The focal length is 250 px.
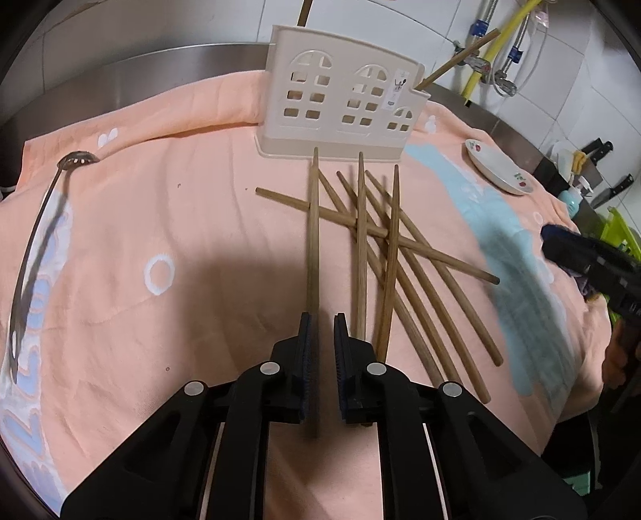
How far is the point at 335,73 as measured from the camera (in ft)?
0.598

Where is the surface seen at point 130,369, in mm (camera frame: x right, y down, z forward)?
(-106, 61, 95)

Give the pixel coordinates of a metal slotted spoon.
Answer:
(78,159)

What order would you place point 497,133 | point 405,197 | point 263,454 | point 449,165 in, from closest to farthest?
point 263,454 → point 405,197 → point 449,165 → point 497,133

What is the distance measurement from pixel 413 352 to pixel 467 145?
0.456 meters

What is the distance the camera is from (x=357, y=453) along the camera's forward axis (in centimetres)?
10.1

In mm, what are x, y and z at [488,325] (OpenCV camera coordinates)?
(144, 58, 174)

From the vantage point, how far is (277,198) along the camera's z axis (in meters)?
0.199

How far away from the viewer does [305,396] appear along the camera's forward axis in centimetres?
7.4

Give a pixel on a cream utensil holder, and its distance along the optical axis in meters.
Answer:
(341, 100), 0.209 meters

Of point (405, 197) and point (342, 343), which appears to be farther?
point (405, 197)

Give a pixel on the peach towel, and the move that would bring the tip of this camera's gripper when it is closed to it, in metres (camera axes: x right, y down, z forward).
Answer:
[160,224], offset (-0.122, -0.061, 0.026)

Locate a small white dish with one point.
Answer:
(499, 172)

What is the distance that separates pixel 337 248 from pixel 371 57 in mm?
186

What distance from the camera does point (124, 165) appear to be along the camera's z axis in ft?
0.594

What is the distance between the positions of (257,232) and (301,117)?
132mm

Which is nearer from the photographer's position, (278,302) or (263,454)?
(263,454)

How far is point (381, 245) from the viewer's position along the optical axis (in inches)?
7.81

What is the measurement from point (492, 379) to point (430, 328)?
7.5 cm

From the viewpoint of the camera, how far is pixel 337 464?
0.313ft

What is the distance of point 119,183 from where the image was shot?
0.556 ft
